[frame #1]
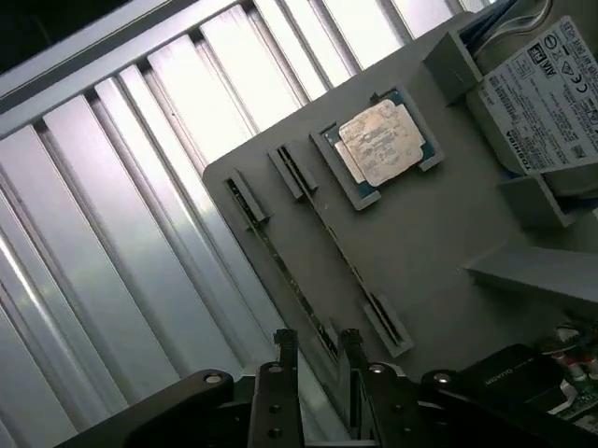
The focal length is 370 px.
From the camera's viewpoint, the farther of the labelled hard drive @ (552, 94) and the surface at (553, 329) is the surface at (553, 329).
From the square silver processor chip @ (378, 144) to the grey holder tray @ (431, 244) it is 7.3 centimeters.
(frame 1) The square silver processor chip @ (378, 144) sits 22.3 centimeters from the camera.
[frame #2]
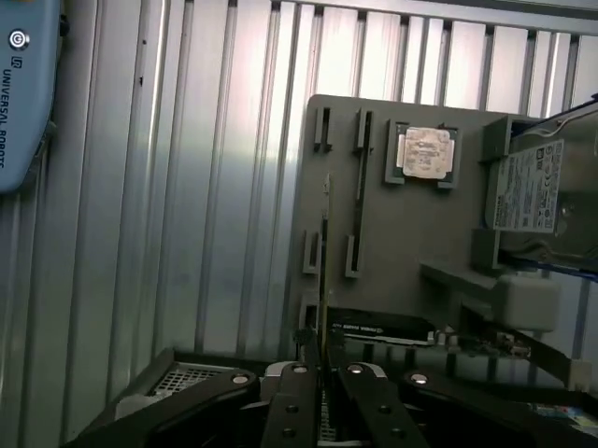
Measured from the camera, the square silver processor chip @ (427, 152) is 32.0 centimeters away.
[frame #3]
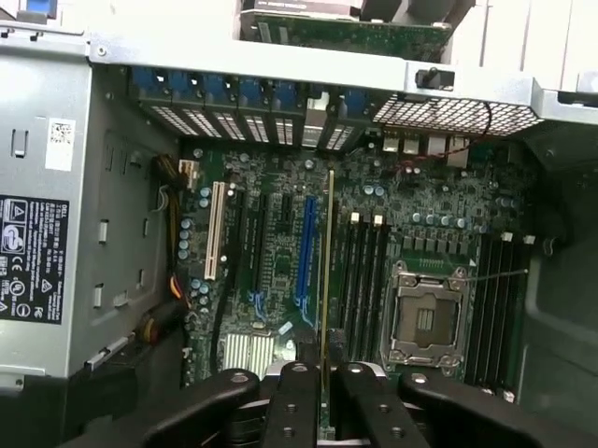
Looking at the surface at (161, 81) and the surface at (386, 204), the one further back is the surface at (386, 204).
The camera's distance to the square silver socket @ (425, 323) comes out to 33.9 centimeters.
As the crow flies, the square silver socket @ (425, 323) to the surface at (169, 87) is 28.7 centimeters.
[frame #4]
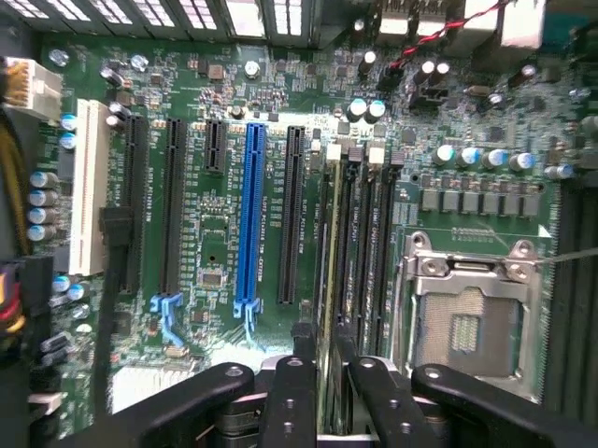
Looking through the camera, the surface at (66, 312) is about 19.6 centimeters away.
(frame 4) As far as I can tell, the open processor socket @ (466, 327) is 19.4 centimeters from the camera.
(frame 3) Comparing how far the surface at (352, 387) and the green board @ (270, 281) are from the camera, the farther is the green board @ (270, 281).
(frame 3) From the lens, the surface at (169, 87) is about 21.9 centimeters away.
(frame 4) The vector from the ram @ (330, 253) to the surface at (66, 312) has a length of 14.5 centimeters.
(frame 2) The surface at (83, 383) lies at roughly 33.7 centimeters from the camera.
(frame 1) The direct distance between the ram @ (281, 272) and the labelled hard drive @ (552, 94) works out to 17.2 centimeters.
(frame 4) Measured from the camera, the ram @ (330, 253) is 19.2 centimeters away.
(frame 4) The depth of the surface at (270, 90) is 19.2 centimeters.
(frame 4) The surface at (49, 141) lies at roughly 19.3 centimeters from the camera.
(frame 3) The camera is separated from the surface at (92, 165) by 19.5 centimeters.
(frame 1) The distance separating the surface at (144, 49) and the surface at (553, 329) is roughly 33.0 centimeters.
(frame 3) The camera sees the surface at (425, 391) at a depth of 9.5 centimeters.
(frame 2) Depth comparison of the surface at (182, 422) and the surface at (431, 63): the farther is the surface at (431, 63).
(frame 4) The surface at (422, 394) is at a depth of 9.7 centimeters.
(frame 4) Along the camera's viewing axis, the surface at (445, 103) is 19.3 centimeters out.
